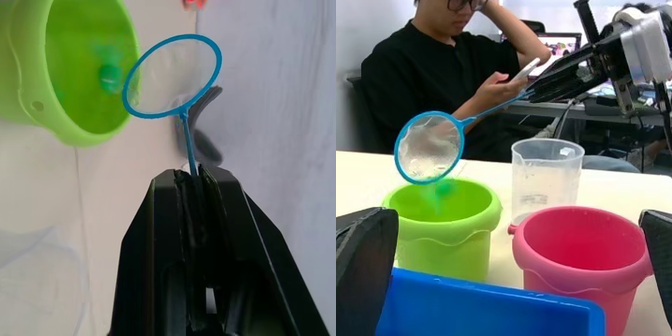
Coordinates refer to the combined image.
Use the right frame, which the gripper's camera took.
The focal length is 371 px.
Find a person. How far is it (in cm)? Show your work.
Location: (456, 64)
Endpoints: (362, 78), (513, 15)
Size in pixels = sqrt((513 - 362)**2 + (78 - 15)**2) = 164 px
True size ~ 45.2 cm
Depth = focal length * true size / size in pixels = 371 * 45.2 / 164 = 102.3 cm
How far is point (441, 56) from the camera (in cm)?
96.1
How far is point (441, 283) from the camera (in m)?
0.252
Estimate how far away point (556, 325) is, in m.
0.241
